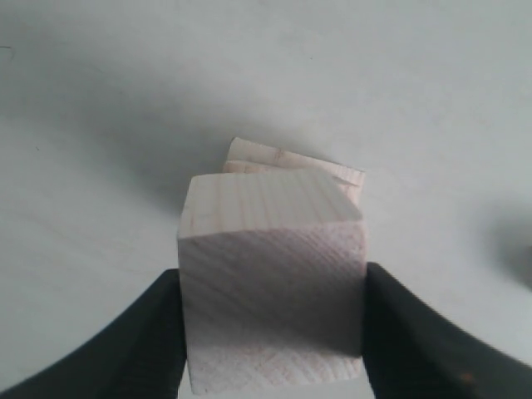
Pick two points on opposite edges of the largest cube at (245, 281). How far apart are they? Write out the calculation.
True size ≈ 4.8 cm
Edge pixels: (181, 286), (365, 272)
Size in pixels = √((365 - 181)² + (286 - 272)²) = 185 px
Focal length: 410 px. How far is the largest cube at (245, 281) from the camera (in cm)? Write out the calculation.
Depth = focal length × true size / size in pixels = 410 × 4.8 / 185 = 10.6 cm
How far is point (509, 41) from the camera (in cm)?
29.5
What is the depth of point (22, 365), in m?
0.34
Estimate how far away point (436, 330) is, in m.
0.08
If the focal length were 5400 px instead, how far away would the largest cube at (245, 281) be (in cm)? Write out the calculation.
Depth = focal length × true size / size in pixels = 5400 × 4.8 / 185 = 140.1 cm
